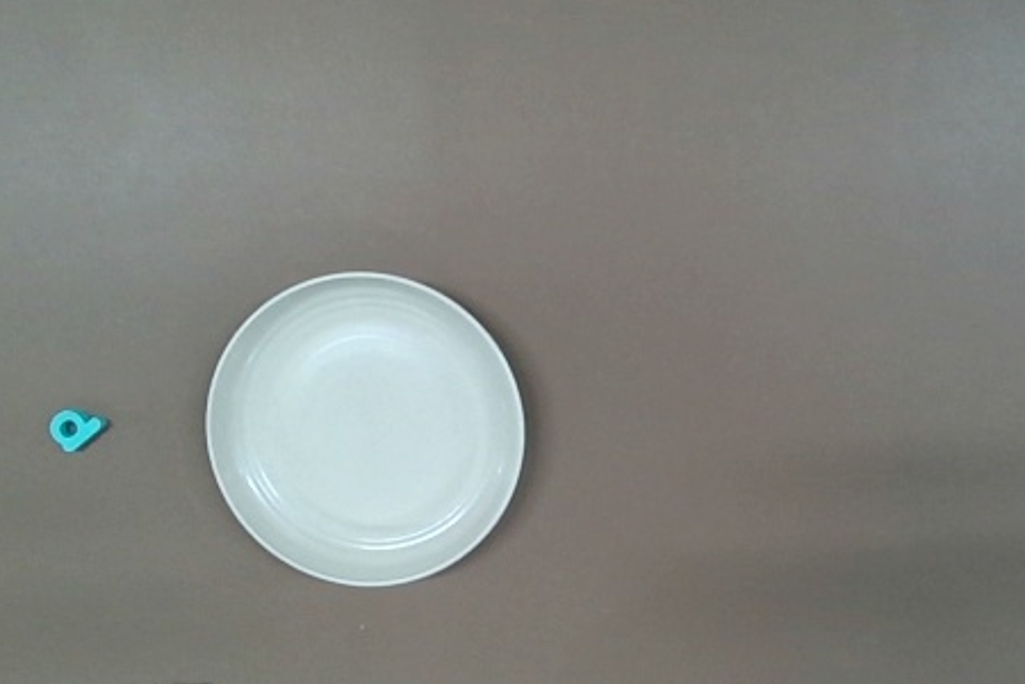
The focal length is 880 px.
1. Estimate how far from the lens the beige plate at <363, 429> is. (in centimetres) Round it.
57 cm
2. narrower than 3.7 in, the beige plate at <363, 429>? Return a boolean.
false
